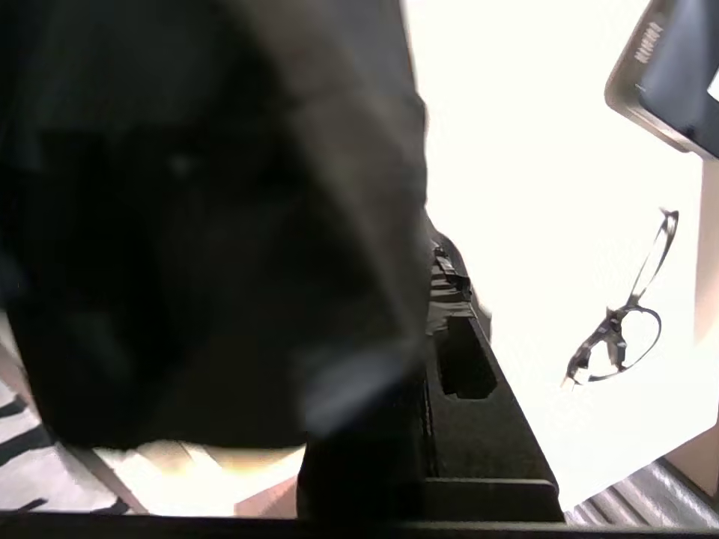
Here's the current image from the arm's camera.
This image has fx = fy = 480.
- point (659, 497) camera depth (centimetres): 66.9
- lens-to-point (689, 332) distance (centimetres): 44.7
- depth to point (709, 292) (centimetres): 43.5
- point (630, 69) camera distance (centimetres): 28.6
